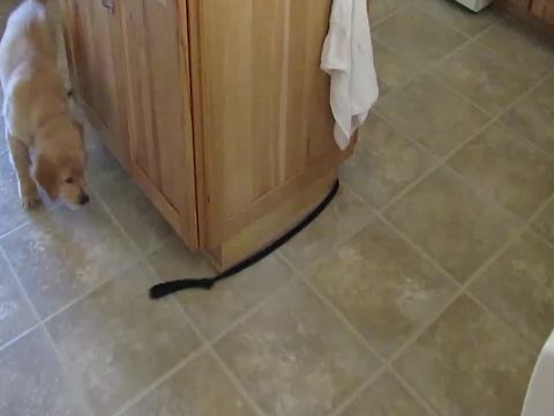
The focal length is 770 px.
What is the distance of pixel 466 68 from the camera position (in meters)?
2.41

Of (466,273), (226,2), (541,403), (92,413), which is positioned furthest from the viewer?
(466,273)

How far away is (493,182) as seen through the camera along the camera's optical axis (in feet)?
6.85

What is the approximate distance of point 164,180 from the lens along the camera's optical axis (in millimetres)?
1732

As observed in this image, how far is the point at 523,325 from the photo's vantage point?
178 cm

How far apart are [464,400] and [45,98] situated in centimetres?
118

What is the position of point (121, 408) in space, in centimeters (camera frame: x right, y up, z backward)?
(-32, -42, -161)

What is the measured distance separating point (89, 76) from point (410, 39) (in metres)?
1.11

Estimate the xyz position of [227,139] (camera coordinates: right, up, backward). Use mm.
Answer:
(-99, 139, -1557)

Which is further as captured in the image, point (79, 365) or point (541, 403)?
point (79, 365)

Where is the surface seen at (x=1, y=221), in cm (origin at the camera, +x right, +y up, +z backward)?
(-70, -3, -194)

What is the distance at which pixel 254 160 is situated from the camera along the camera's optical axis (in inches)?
65.2

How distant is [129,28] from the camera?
1537mm

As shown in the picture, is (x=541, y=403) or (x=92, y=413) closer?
(x=541, y=403)

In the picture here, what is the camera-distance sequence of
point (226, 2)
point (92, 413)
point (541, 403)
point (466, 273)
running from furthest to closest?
point (466, 273) > point (92, 413) > point (226, 2) > point (541, 403)

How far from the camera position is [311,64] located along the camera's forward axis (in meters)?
1.63

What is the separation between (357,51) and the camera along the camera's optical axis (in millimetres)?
1629

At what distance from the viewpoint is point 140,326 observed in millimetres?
1746

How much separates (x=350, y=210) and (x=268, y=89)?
0.54 meters

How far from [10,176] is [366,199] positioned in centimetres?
95

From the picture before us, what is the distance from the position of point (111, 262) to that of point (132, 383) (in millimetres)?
339

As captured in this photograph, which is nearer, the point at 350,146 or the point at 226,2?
the point at 226,2

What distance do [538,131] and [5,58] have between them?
1.47m
